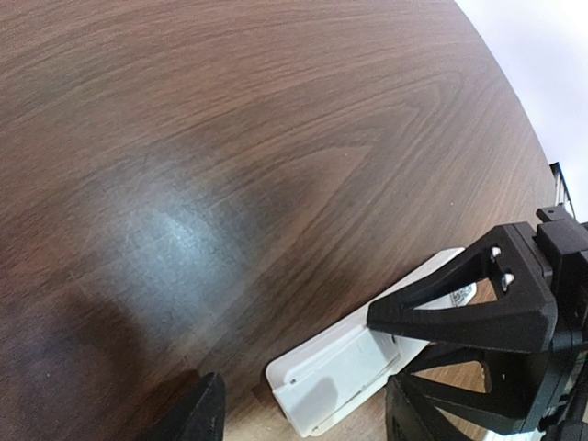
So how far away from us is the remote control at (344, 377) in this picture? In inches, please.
It's about 4.8 inches away.
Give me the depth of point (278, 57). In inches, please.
Depth: 6.6 inches.
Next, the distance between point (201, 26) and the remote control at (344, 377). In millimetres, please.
About 196 millimetres, straight-line.
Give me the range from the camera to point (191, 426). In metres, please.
Looks like 0.064 metres.
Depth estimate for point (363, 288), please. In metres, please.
Roughly 0.163 metres.
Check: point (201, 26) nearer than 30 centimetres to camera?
Yes
